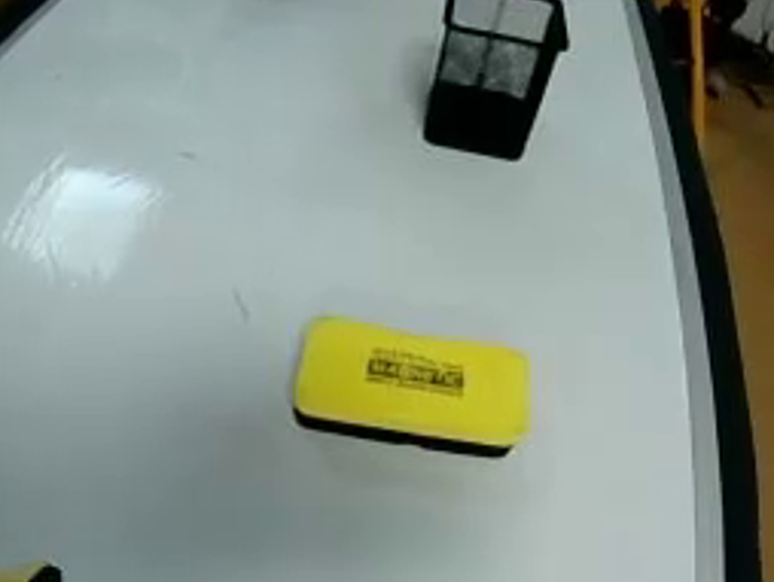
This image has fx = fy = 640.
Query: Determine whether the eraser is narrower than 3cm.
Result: no
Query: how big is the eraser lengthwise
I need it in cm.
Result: Somewhere around 11.1cm.
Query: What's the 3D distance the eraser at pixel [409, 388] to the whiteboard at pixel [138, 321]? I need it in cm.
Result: Close to 15.2cm.
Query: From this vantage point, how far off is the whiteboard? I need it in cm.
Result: The depth is 32.2cm.
